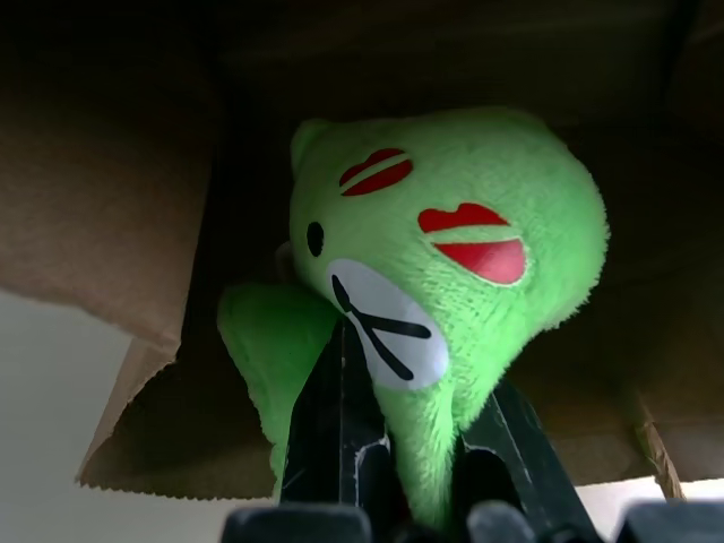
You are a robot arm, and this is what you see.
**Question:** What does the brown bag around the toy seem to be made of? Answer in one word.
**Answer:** Paper

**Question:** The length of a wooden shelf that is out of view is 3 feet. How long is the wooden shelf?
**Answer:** The wooden shelf is 3 feet long.

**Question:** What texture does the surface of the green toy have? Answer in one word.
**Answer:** Fuzzy

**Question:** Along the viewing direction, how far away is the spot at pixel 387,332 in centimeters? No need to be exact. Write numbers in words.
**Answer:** seven centimetres

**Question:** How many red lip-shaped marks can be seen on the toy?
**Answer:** Two red marks

